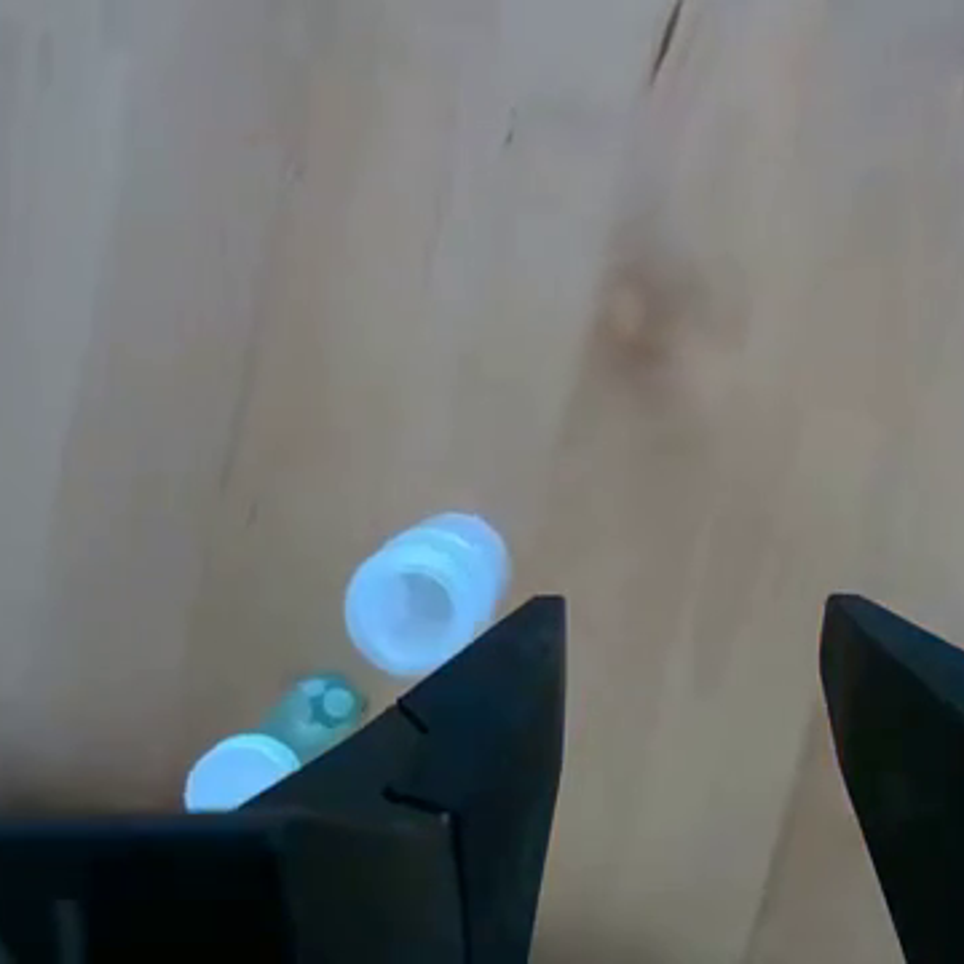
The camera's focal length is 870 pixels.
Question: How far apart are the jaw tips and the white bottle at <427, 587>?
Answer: 10.4 cm

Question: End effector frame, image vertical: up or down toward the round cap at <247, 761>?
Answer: down

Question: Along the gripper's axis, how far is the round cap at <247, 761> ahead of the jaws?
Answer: 7.2 cm

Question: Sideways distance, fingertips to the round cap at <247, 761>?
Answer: 9.6 cm to the left

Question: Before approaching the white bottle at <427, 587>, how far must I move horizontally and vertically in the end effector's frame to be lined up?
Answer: 5.3 cm to the left / 3.4 cm down

